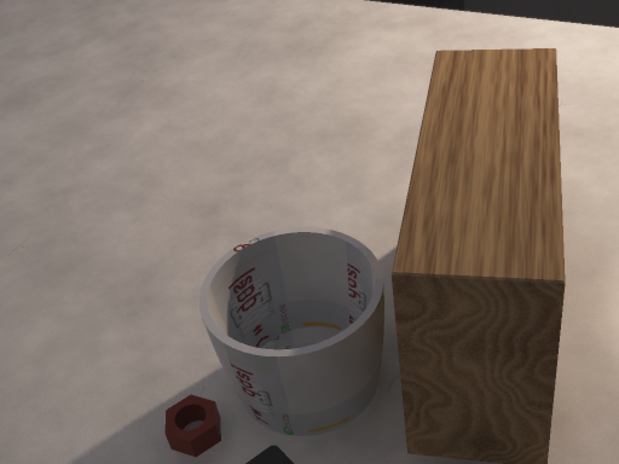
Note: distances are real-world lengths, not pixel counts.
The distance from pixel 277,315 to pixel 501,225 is 0.164 meters.
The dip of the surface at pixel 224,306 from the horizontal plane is 85°.
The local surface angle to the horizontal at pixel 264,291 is 84°.
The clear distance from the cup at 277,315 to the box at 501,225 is 0.013 meters.
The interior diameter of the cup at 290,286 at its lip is 0.082 meters.
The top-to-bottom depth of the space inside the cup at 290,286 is 0.065 meters.
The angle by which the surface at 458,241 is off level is 0°.
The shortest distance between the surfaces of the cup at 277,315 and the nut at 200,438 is 0.011 meters.
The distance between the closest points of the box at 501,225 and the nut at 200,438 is 0.094 meters.
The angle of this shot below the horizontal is 39°.
